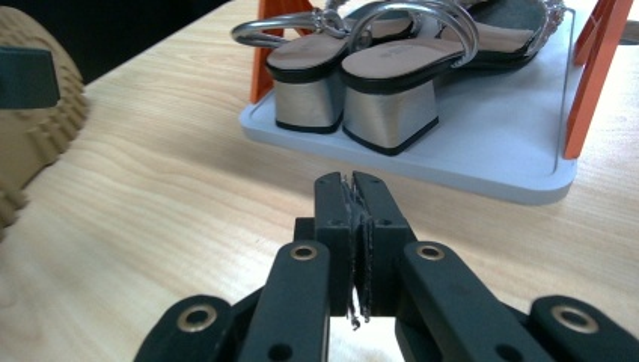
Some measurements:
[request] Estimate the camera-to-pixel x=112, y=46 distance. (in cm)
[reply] 101.8 cm
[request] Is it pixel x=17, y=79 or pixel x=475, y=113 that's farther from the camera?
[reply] pixel x=475, y=113
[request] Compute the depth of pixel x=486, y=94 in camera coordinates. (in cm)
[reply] 24.4 cm
